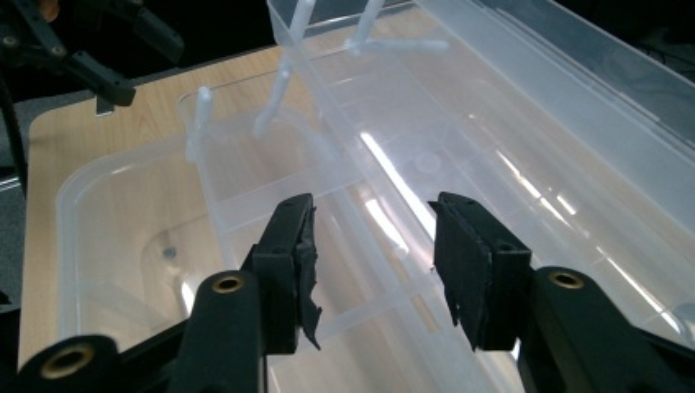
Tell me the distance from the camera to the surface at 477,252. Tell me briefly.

Somewhere near 7.5 cm.

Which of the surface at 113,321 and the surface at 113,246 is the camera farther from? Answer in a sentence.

That would be the surface at 113,246.

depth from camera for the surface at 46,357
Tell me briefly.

Depth: 5.4 cm.

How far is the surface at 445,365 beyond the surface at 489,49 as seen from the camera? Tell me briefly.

6.2 cm farther.

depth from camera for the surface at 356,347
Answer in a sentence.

Its depth is about 28.8 cm.

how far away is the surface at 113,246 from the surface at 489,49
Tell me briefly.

Estimated: 36.0 cm.

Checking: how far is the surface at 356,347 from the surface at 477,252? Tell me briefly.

Looks like 24.1 cm.

